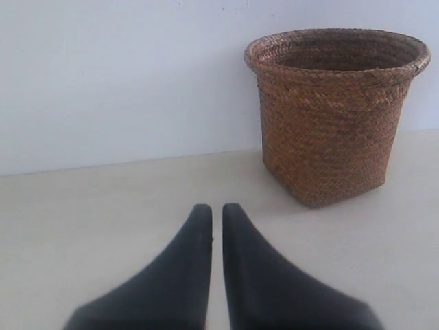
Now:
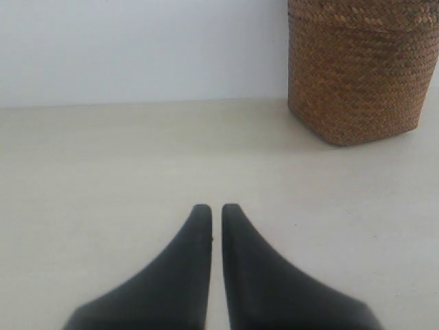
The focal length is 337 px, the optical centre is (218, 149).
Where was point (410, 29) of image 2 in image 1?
[369, 110]
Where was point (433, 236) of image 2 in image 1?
[403, 310]
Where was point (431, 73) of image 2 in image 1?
[392, 139]
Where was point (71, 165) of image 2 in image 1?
[50, 248]
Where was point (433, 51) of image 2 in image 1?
[393, 122]
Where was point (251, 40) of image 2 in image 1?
[224, 102]
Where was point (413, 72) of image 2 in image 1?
[375, 142]
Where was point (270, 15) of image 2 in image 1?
[241, 79]
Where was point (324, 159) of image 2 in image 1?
[300, 225]
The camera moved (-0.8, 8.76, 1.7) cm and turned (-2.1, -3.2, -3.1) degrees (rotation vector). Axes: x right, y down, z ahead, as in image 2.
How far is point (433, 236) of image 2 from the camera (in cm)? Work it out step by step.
Same point in image 1: (403, 310)
Lens distortion: small
Without the rotation = (403, 310) rotated by (2.1, 3.2, 3.1) degrees = (416, 310)
Disparity in y = 310 − 236 = 74 px
Pixels from centre = 310 − 149 = 161 px
Depth = (focal length × move down − pixels from centre × move ahead) / disparity = (337 × 8.76 − 161 × 1.7) / 74 = (2952.12 − 273.7) / 74 = 2678.42 / 74 = 36.2 cm
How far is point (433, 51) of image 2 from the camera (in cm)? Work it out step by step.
Same point in image 1: (393, 122)
Lens distortion: small
Without the rotation = (393, 122) rotated by (2.1, 3.2, 3.1) degrees = (420, 119)
Disparity in y = 119 − 51 = 68 px
Pixels from centre = 119 − 149 = -30 px
Depth = (focal length × move down − pixels from centre × move ahead) / disparity = (337 × 8.76 − (-30) × 1.7) / 68 = (2952.12 − (-51)) / 68 = 3003.12 / 68 = 44.2 cm
